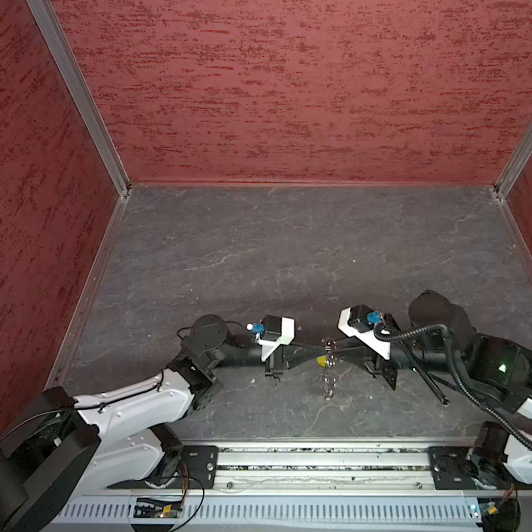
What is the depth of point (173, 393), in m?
0.581
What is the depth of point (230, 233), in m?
1.122
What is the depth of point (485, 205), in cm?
120.3
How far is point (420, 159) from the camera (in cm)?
120.0
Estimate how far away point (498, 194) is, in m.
1.265
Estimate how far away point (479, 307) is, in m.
0.983
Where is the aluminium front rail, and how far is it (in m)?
(411, 465), 0.766 m
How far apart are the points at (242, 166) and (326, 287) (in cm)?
46.2
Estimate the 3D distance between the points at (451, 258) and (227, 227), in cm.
62.6
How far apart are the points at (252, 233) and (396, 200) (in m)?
0.451
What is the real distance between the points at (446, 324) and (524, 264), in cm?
75.5
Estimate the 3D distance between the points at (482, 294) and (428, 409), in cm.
33.8
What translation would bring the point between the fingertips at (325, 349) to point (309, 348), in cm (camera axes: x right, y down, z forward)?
-2.8, -0.7, -1.6
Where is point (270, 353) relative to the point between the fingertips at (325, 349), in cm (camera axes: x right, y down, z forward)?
-9.1, -0.9, -5.0
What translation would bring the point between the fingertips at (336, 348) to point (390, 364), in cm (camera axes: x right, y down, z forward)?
7.4, 0.0, -7.7
